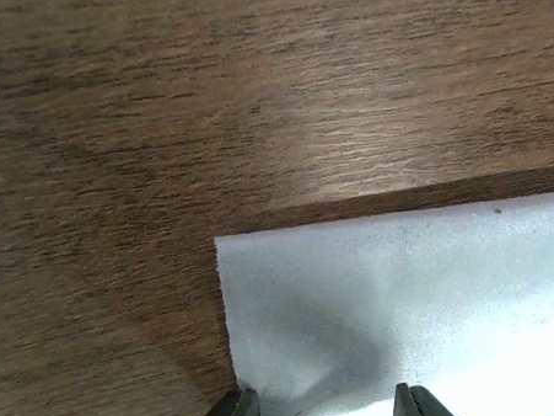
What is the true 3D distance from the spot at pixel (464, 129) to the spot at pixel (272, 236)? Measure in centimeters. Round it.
It comes to 4 cm.

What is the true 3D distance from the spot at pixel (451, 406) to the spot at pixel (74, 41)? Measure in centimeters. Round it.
It comes to 10 cm.

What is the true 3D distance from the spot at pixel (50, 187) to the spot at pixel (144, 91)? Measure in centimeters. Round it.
It comes to 2 cm.

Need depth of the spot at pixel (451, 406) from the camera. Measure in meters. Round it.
Estimated at 0.10 m.

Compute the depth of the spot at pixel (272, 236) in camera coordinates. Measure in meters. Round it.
It's about 0.08 m away.

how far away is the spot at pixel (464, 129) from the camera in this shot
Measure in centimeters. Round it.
About 8 cm from the camera.

